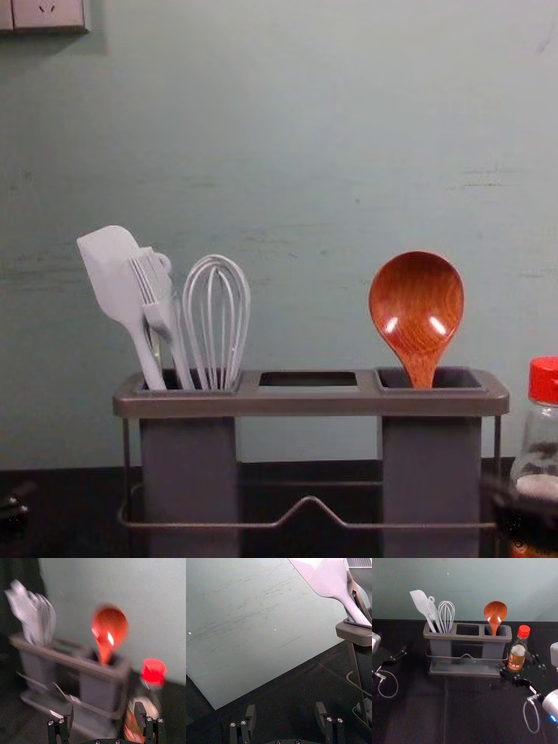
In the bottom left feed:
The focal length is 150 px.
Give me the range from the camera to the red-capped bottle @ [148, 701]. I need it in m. 0.226
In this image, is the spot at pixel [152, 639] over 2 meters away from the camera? No
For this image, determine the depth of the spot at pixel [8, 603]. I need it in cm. 79.4
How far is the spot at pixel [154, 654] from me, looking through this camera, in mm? 762
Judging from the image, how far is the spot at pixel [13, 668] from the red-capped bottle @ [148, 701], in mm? 419
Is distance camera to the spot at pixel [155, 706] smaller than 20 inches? Yes
